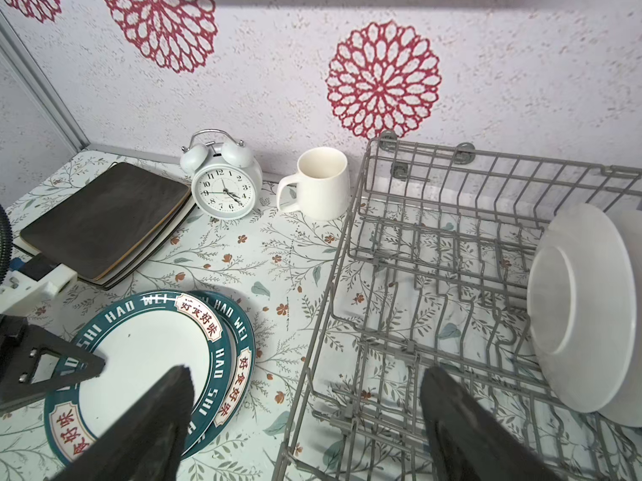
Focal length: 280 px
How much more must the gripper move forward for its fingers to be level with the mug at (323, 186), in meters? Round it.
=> 0.35 m
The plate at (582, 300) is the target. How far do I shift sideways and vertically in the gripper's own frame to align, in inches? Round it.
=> 9 in right, 3 in down
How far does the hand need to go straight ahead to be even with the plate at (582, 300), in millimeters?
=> 129 mm
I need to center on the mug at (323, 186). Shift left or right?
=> right
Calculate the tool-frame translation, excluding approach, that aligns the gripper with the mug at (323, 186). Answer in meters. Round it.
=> 0.02 m right, 0.06 m down
